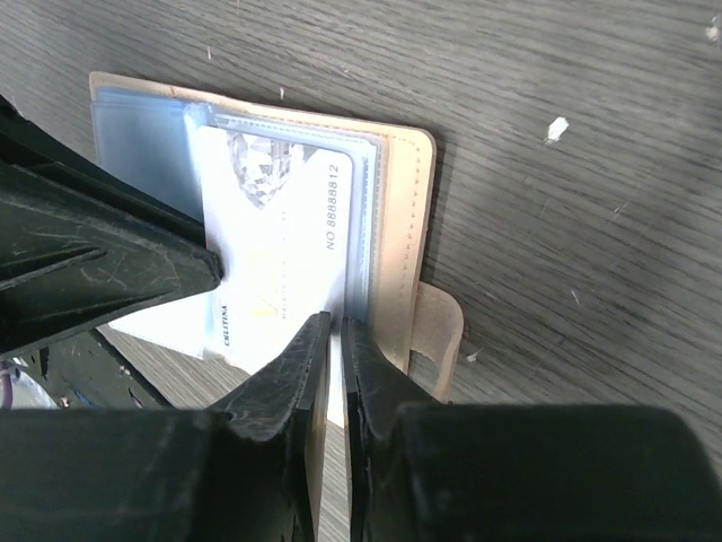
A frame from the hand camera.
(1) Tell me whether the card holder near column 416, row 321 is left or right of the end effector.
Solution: Right.
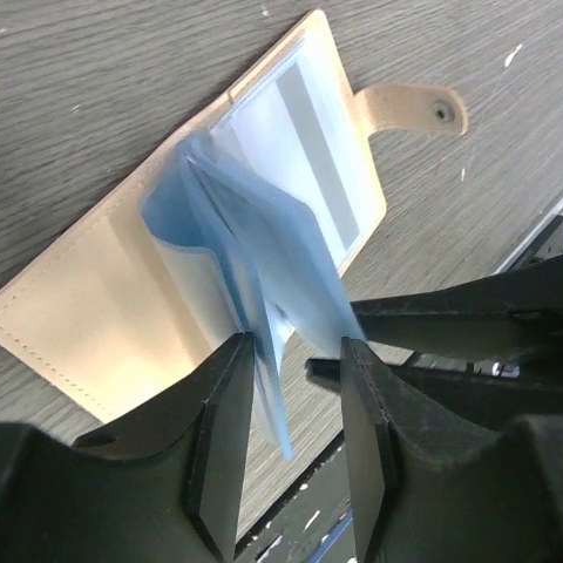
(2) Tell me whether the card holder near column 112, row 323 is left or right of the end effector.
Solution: Left.
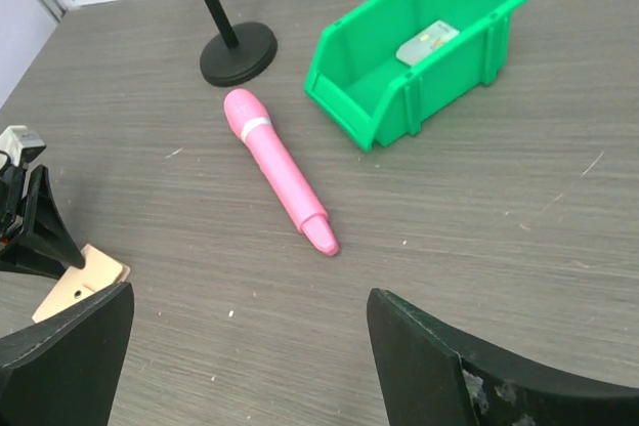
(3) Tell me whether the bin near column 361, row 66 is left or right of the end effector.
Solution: Right.
